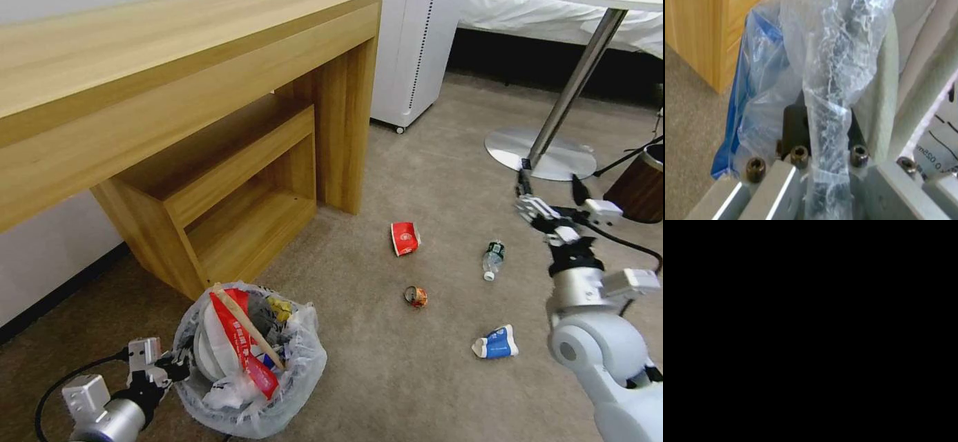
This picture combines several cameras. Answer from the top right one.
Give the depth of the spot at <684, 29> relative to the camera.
40.0cm
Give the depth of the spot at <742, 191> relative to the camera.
8.4cm
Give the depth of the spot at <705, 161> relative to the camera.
39.1cm
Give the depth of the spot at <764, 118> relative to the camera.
17.3cm
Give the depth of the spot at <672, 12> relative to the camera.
39.3cm
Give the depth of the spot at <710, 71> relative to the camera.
42.7cm
